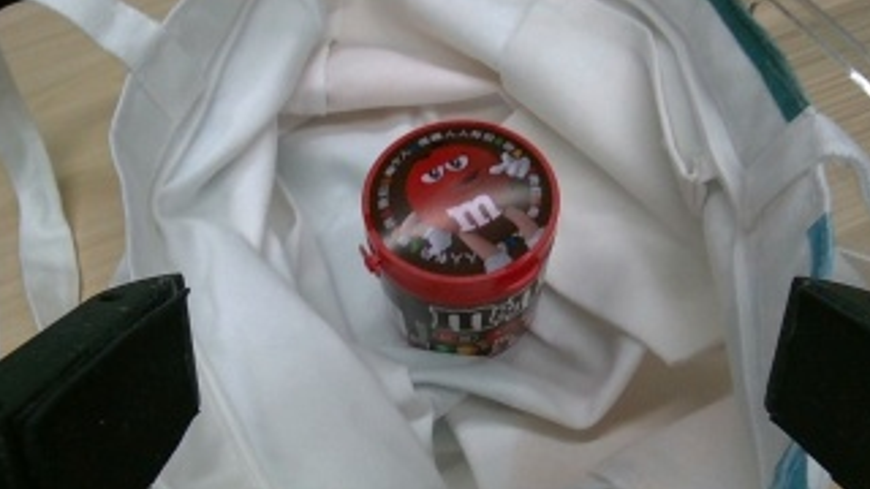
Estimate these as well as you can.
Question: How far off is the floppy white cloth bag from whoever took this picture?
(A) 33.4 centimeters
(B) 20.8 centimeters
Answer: (B) 20.8 centimeters

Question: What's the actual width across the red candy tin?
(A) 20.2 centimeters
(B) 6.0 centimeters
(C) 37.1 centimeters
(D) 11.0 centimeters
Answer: (B) 6.0 centimeters

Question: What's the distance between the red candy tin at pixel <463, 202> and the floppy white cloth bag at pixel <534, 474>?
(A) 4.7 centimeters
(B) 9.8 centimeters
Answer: (B) 9.8 centimeters

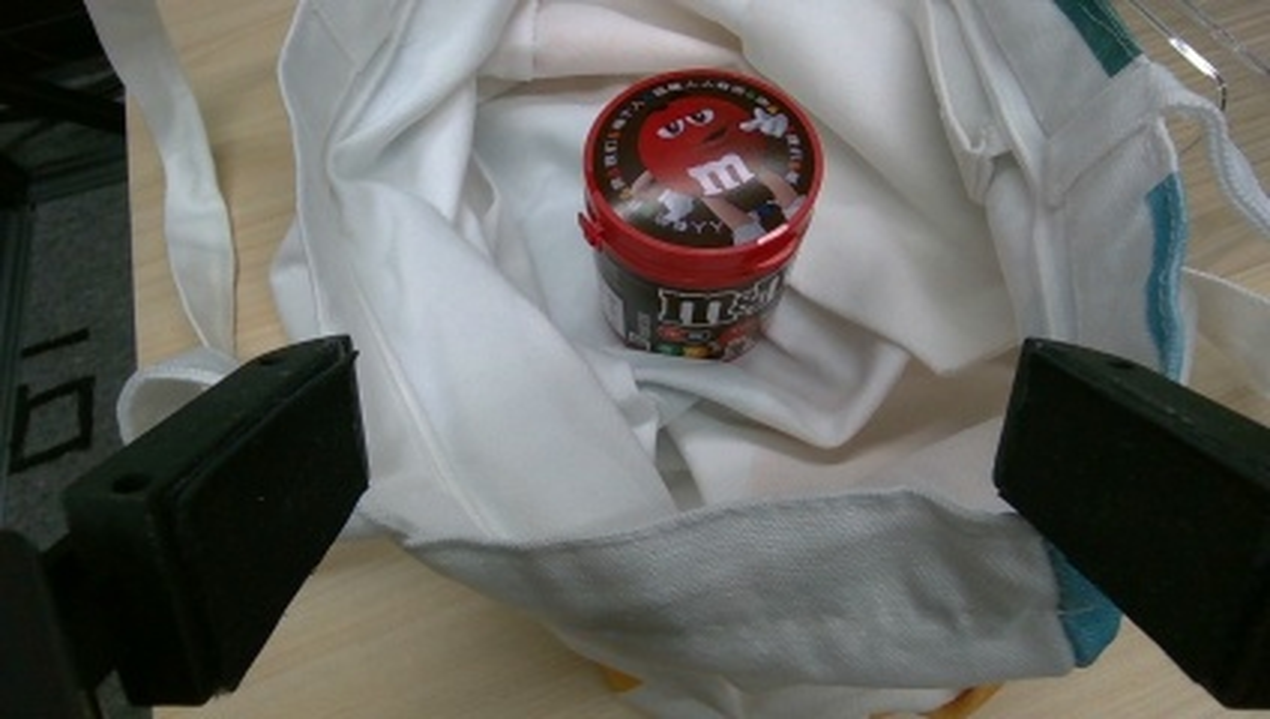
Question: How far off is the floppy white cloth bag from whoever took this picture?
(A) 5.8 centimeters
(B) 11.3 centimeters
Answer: (B) 11.3 centimeters

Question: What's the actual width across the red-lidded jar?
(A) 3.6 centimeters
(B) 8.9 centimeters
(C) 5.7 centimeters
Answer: (C) 5.7 centimeters

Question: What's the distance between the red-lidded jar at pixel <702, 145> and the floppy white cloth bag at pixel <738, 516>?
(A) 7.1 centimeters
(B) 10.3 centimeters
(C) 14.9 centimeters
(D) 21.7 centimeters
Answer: (B) 10.3 centimeters

